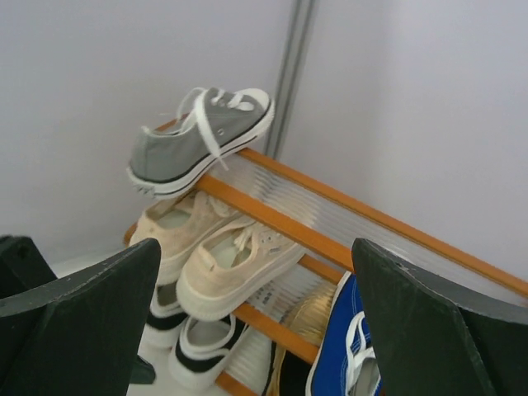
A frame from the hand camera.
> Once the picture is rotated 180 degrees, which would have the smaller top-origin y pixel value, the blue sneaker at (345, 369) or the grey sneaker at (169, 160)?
the blue sneaker
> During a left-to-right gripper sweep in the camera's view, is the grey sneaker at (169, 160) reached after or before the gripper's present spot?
before
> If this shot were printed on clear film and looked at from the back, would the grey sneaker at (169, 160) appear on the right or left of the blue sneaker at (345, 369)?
right
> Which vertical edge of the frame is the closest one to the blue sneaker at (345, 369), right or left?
right
